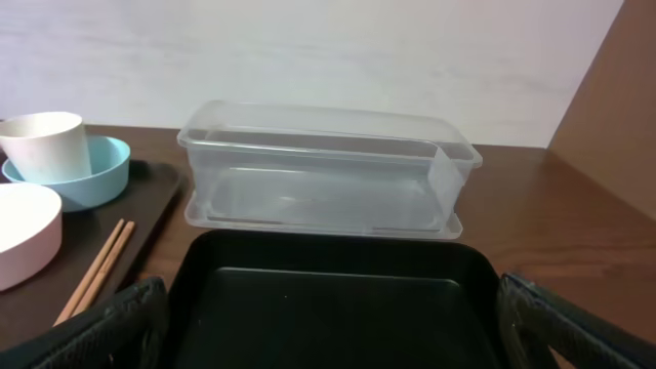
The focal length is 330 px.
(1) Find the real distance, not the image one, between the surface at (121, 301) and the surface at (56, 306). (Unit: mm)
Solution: 260 mm.
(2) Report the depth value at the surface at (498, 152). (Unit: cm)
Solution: 63.0 cm.
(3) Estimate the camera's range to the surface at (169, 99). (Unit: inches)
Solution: 22.0 in.
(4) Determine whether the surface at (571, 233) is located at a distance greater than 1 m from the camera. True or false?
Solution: False.
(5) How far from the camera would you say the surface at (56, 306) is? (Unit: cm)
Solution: 26.4 cm.
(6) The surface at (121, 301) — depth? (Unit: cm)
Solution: 7.8 cm.
